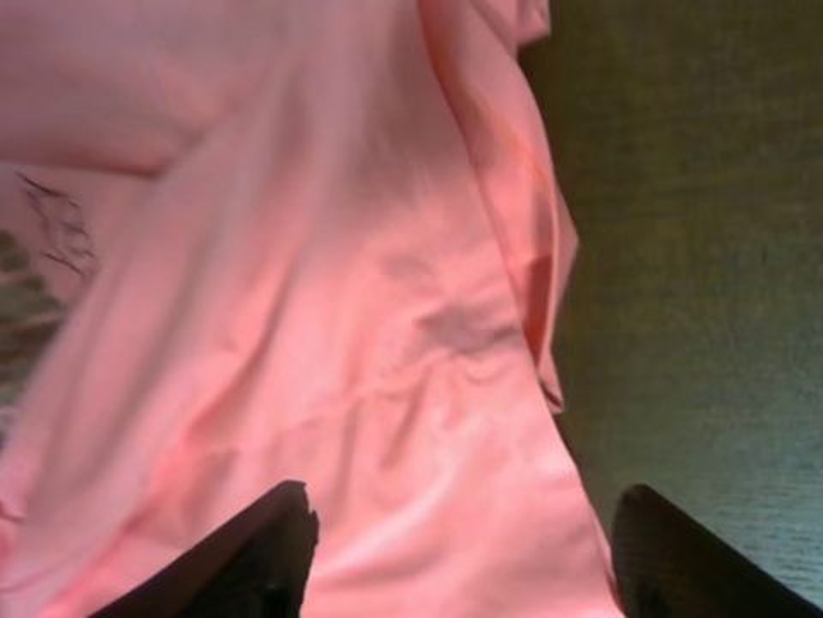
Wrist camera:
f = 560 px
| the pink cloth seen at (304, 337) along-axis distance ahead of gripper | 121 millimeters |
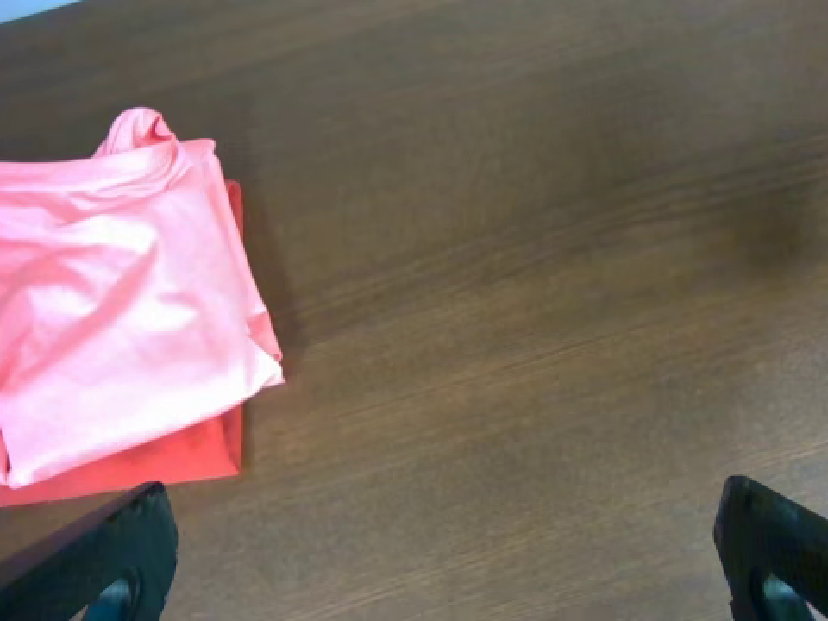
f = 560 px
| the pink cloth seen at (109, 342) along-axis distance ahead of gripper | 206 millimeters |
